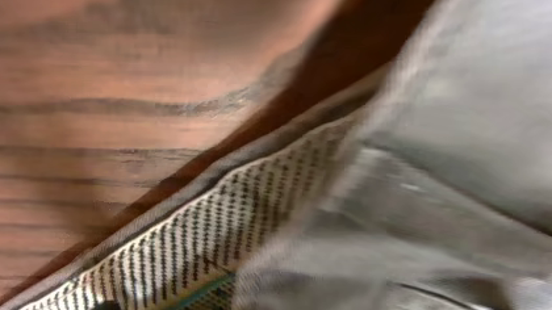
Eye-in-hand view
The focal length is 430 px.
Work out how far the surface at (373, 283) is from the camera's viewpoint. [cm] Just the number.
8.9
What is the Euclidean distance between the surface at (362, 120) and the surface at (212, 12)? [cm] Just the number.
2.7
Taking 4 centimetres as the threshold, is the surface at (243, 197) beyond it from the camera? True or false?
True
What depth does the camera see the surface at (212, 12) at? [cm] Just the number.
5.9
